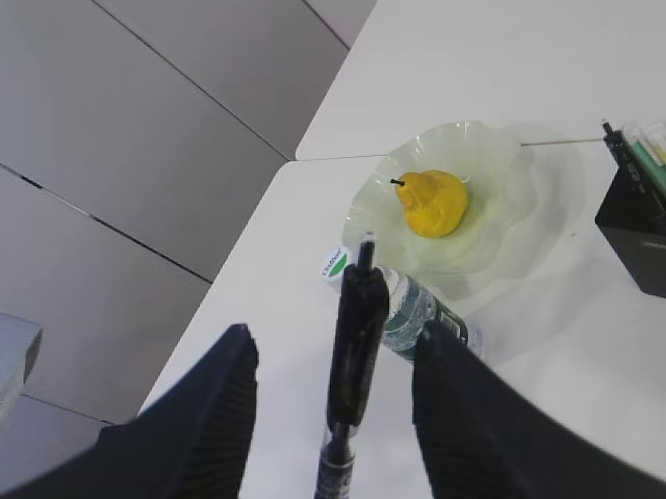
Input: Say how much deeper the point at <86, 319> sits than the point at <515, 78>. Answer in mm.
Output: 558 mm
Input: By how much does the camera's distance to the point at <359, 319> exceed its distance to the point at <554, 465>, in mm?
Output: 47 mm
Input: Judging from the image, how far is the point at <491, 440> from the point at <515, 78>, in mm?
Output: 642 mm
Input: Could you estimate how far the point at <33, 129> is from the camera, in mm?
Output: 1107 mm
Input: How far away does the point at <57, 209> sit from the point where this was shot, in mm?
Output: 1145 mm
